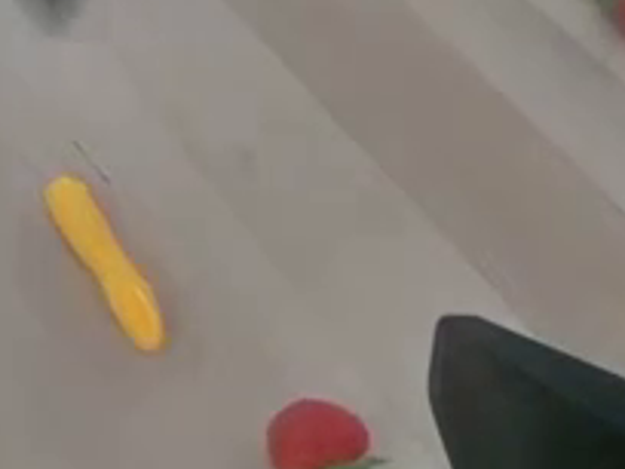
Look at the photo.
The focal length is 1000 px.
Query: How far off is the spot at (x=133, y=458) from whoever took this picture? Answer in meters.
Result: about 0.285m
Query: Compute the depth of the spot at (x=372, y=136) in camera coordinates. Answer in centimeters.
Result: about 33.7cm
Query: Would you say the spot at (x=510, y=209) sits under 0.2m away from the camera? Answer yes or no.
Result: no
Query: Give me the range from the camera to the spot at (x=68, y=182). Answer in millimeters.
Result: about 315mm
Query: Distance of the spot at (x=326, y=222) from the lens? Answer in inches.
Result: about 12.7in
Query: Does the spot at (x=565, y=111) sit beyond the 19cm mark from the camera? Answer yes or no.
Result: yes
